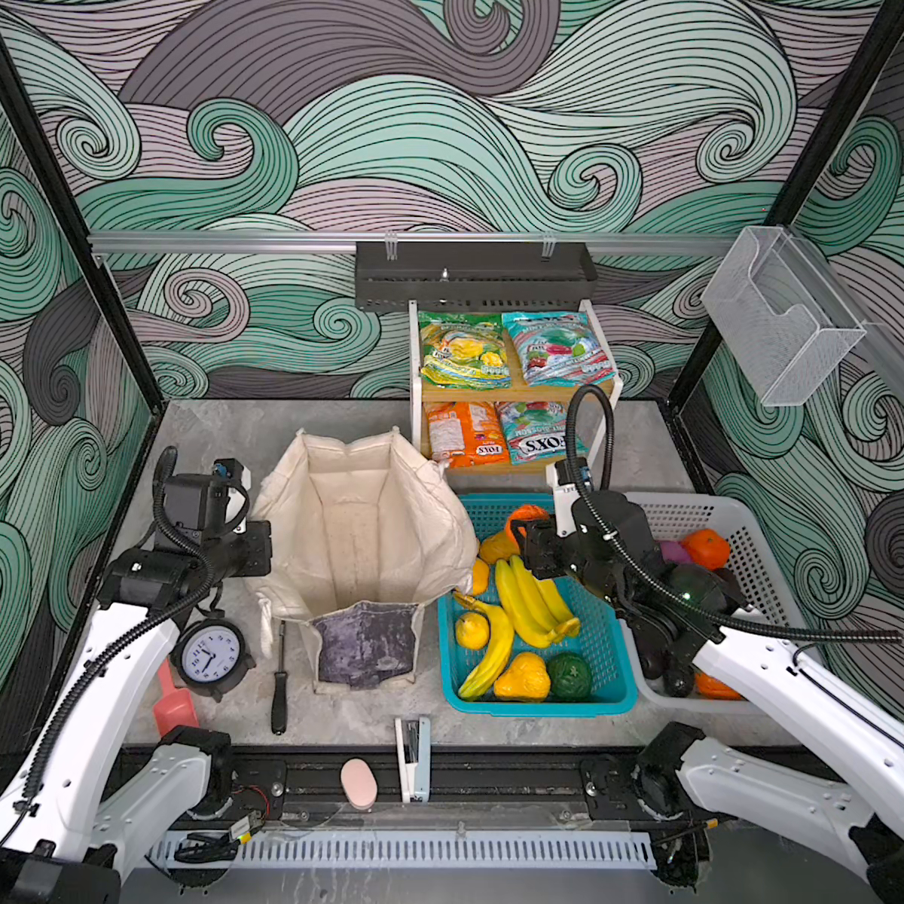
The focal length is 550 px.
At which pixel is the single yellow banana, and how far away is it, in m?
(501, 638), 0.832 m
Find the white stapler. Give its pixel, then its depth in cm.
(414, 734), 77.4 cm
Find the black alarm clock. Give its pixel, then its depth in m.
(210, 655), 0.844 m
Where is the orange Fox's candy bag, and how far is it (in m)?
(465, 435), 0.925 m
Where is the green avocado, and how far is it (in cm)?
(569, 673), 80.0 cm
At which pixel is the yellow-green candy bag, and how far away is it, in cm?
(459, 352), 78.7 cm
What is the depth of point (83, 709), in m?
0.43
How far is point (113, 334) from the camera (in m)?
1.10
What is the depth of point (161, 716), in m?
0.81
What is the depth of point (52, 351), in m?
0.91
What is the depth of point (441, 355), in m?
0.79
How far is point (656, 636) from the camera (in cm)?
51.4
